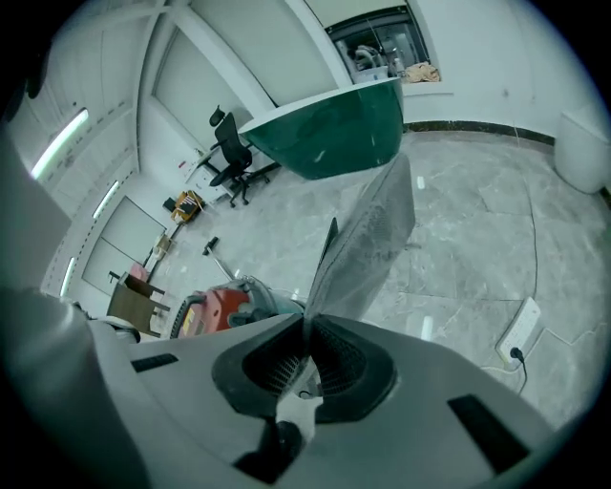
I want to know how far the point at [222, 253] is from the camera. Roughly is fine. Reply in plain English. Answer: The depth of the point at [222, 253] is 129cm.
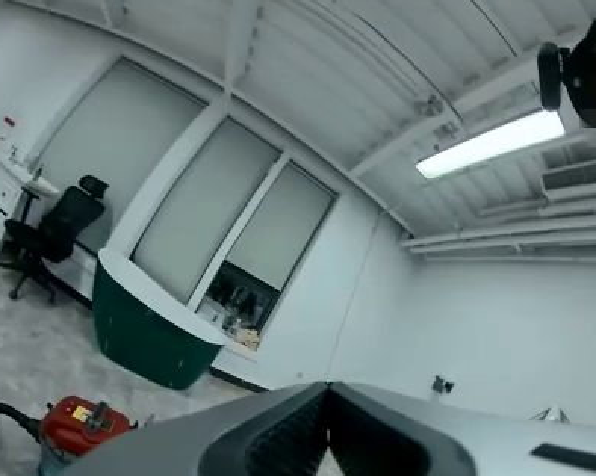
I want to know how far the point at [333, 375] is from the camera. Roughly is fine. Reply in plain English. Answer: The depth of the point at [333, 375] is 245cm.
